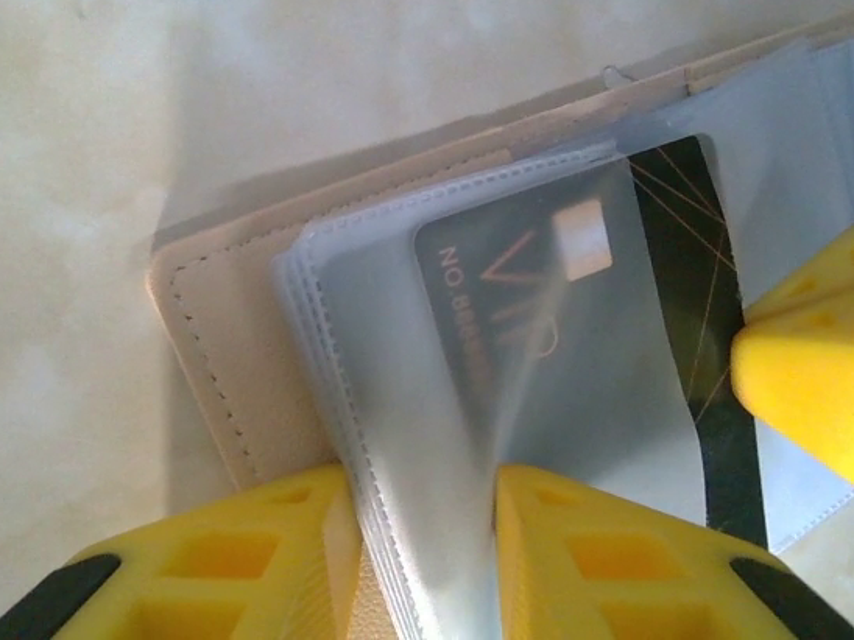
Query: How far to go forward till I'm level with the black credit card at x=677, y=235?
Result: It's 3.0 centimeters.
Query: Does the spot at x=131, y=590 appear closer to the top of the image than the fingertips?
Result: No.
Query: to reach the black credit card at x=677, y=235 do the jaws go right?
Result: Yes.
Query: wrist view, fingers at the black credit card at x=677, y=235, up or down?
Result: Looks like up.
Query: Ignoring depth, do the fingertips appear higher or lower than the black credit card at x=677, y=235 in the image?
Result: In the image, the fingertips appear lower than the black credit card at x=677, y=235.
